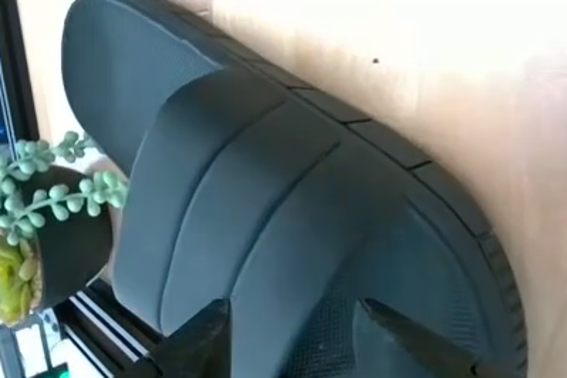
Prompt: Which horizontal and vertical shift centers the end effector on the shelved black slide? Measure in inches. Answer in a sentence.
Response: For the TCP to aim directly at the shelved black slide, the required in-plane correction is 0.2 inches right and 0.9 inches up.

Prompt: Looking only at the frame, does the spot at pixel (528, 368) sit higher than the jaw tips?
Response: No.

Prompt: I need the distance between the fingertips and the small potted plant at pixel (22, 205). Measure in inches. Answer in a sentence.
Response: The distance from the fingertips to the small potted plant is 8.8 inches.

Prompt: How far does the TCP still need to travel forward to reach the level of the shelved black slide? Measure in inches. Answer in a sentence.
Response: Depth-wise, along the approach, the shelved black slide lies in front of the fingers by 0.5 inches.

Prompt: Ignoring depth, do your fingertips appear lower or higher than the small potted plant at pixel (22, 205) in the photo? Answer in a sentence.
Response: The fingertips are lower in the photo.

